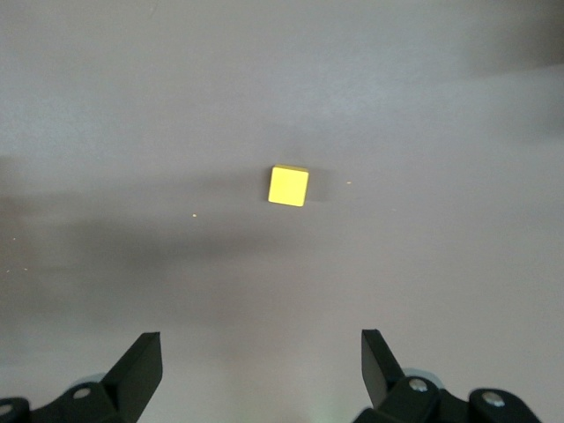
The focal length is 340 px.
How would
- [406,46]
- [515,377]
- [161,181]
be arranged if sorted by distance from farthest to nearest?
[515,377] → [161,181] → [406,46]

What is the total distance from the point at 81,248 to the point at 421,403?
1.968ft

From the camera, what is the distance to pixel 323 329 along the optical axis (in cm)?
57.6

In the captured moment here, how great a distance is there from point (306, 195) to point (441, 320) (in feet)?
1.01

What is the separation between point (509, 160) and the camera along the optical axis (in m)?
0.50

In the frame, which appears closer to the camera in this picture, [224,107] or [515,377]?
[224,107]

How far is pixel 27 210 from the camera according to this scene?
0.55 meters

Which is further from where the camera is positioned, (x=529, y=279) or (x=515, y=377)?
(x=515, y=377)

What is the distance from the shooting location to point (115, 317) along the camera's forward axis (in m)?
0.59

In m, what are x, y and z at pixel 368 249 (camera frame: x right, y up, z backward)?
(0.134, -0.058, -0.540)

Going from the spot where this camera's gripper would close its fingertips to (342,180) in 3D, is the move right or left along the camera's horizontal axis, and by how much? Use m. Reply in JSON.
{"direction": "right", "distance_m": 0.099}

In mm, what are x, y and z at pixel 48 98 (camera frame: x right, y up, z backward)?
(-353, 172, -507)

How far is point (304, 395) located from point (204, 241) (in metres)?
0.33

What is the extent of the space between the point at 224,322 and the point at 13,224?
385 mm

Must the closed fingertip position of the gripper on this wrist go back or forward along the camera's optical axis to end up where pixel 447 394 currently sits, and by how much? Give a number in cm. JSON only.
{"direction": "back", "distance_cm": 4.7}

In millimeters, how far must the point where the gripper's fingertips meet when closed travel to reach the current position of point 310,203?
374

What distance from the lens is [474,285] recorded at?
544mm

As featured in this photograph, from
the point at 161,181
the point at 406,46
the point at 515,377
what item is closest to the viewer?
the point at 406,46

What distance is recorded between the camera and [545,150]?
49.0 centimetres

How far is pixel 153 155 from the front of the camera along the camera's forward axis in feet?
1.71

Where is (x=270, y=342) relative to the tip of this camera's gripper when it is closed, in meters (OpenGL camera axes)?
(-0.012, -0.164, -0.423)

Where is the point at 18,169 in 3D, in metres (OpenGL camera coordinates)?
(-0.421, 0.069, -0.535)

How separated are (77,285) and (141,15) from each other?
445 millimetres

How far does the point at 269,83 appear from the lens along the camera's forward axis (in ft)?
1.60

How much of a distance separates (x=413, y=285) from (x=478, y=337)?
0.15 m

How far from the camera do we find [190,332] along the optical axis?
591 mm

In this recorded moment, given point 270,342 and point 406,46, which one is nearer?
point 406,46
